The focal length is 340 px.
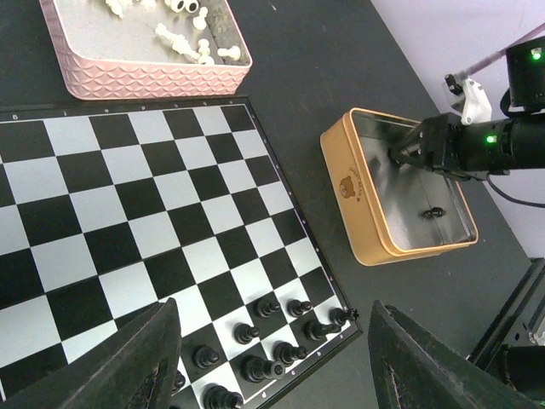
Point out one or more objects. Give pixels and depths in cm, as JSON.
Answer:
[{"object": "pink tin", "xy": [153, 81], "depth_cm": 30.1}]

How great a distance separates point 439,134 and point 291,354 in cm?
29.5

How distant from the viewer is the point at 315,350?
0.295 metres

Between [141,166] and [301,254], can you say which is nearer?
[141,166]

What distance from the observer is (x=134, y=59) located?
0.331 meters

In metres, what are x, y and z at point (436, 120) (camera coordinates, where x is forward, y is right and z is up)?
(0.391, 0.191, 0.101)

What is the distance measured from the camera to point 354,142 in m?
0.382

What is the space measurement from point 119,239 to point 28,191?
68 millimetres

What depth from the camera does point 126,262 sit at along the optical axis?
0.242m

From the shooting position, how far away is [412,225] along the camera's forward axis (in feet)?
1.511

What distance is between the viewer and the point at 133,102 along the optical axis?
29.7cm

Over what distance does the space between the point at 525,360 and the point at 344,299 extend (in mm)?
271

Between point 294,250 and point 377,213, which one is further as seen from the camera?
point 377,213

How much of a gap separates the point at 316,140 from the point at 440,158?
0.148m

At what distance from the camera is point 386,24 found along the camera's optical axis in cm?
69.2

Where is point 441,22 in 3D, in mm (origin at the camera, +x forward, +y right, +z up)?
(658, 334, 367)

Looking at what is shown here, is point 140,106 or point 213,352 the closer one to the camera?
point 213,352

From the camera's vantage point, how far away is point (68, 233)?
0.230m
